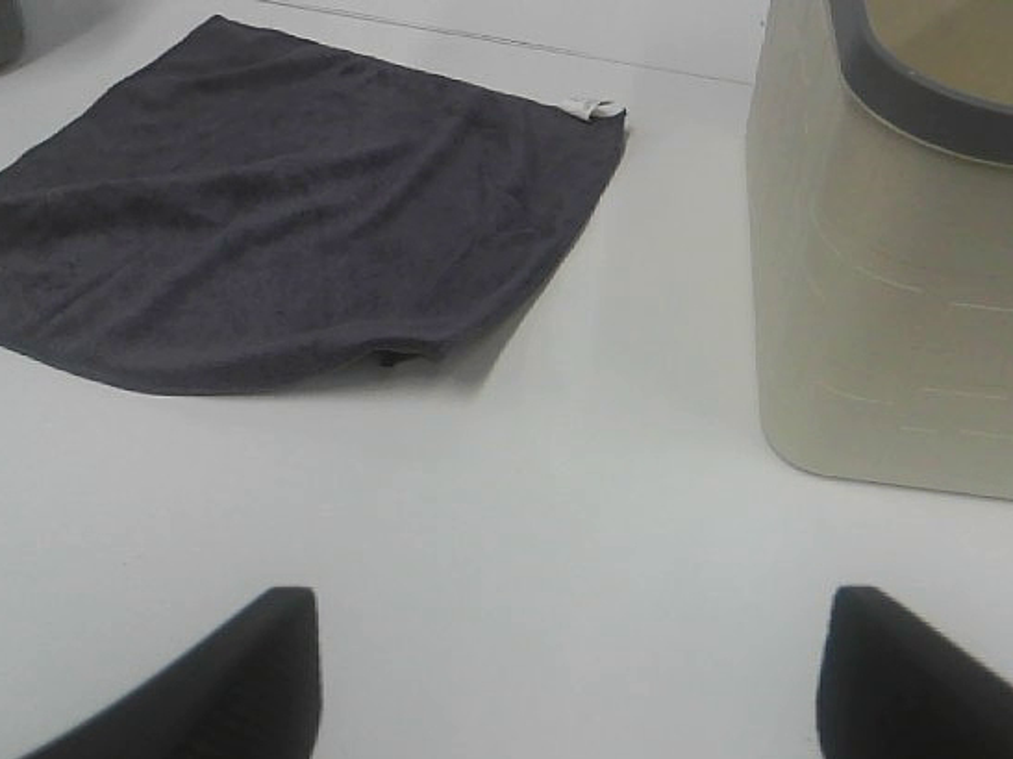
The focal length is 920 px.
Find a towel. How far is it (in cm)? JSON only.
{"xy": [284, 221], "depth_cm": 54.4}
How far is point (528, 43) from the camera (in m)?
0.705
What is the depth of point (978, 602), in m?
0.416
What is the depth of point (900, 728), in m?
0.097
